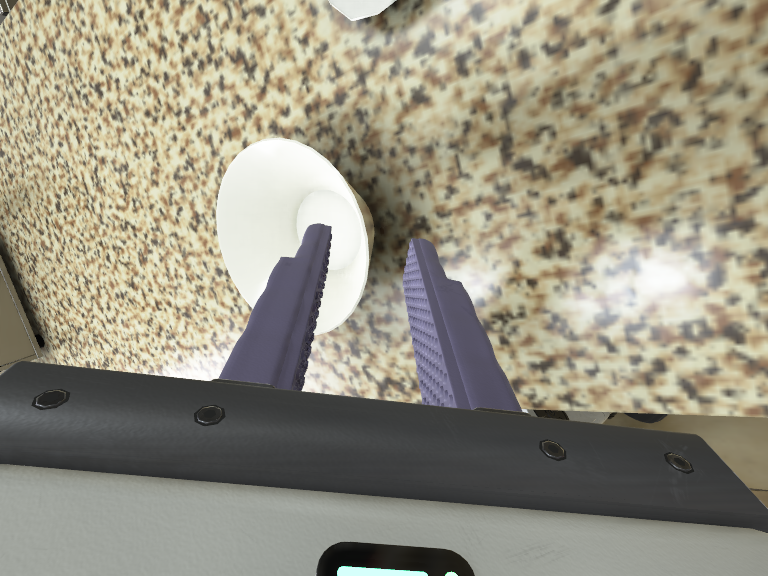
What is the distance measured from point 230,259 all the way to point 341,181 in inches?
4.98

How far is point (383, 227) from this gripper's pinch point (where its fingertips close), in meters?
0.119

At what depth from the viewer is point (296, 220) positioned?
0.346 metres

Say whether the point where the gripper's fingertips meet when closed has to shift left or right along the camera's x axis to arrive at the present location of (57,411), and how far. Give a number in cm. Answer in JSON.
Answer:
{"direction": "left", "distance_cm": 4.2}

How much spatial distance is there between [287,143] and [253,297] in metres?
0.123

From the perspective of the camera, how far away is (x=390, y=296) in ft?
1.108

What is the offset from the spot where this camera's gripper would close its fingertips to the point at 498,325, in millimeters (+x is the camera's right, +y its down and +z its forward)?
(87, 42, 91)

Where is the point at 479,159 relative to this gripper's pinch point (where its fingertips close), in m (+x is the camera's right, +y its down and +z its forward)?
(0.068, -0.066, 0.065)

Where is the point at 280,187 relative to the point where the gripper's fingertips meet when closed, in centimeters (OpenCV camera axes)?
(-7.0, -5.9, 11.4)

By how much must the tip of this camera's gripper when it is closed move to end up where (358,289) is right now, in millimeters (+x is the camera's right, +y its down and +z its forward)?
(-9, 17, 72)

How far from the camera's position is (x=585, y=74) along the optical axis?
0.232 meters

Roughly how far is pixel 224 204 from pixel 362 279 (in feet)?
0.417

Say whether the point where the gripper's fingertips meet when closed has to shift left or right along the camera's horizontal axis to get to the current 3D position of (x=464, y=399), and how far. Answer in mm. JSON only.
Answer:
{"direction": "right", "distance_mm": 27}

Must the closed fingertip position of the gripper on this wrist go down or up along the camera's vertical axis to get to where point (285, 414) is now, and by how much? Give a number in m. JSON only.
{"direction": "down", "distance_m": 0.037}

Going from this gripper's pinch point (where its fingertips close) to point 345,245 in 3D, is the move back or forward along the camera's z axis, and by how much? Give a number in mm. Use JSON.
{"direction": "forward", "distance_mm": 121}

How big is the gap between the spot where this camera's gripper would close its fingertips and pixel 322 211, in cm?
13.6

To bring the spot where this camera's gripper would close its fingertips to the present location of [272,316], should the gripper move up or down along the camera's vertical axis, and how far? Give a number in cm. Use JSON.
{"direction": "down", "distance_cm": 2.4}

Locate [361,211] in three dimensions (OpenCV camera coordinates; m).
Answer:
(-0.014, -0.046, 0.260)

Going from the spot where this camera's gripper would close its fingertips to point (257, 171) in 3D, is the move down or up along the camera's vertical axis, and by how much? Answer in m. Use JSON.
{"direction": "up", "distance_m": 0.067}

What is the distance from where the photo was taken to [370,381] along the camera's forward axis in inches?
14.72
